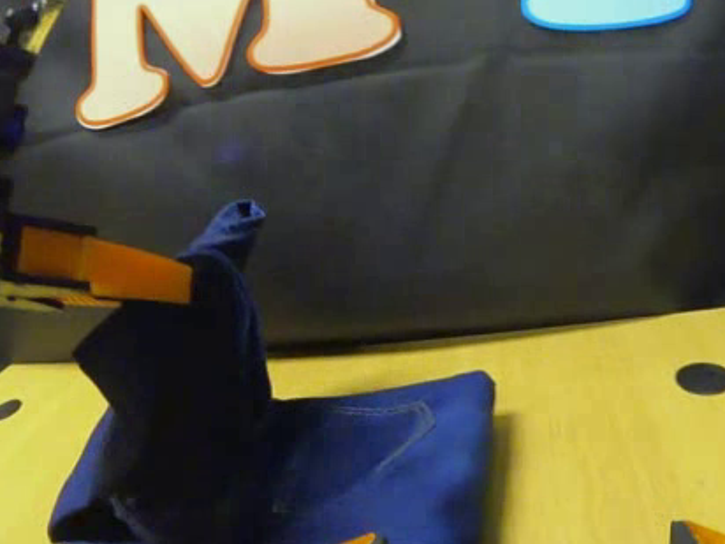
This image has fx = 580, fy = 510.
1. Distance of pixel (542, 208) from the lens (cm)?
Approx. 53.6 cm.
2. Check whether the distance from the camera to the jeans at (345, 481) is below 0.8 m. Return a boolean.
True
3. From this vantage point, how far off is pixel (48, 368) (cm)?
Approx. 79.0 cm.
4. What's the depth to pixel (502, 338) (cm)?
Approx. 58.7 cm.
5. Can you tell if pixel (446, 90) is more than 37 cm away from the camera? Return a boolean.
True
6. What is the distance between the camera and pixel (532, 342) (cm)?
Approx. 56.8 cm.
